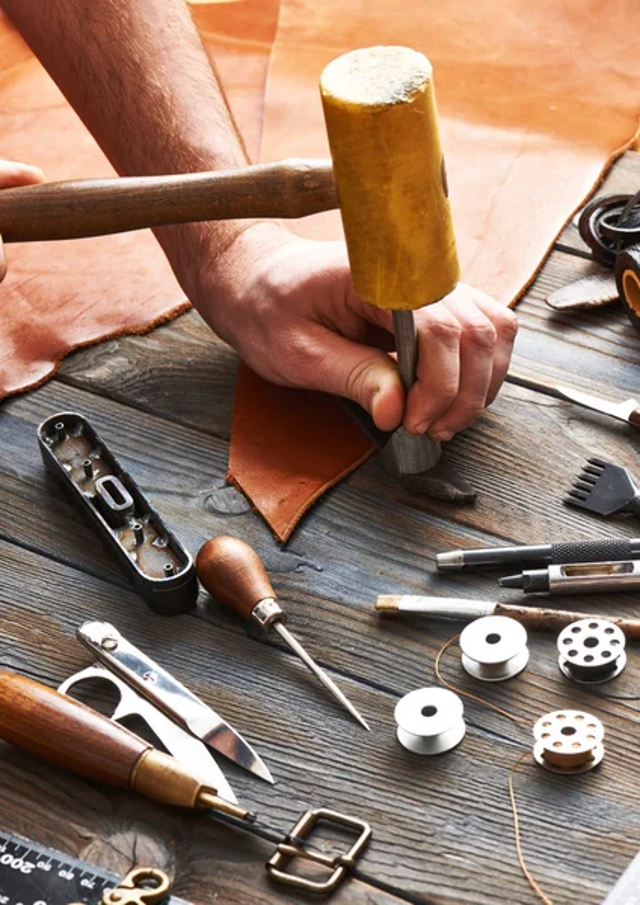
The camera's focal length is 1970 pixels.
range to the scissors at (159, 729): 63.5 centimetres
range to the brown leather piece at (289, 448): 75.2 centimetres
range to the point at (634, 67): 99.8 centimetres
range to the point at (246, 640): 67.1 centimetres
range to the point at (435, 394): 71.1 centimetres
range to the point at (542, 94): 97.6 centimetres
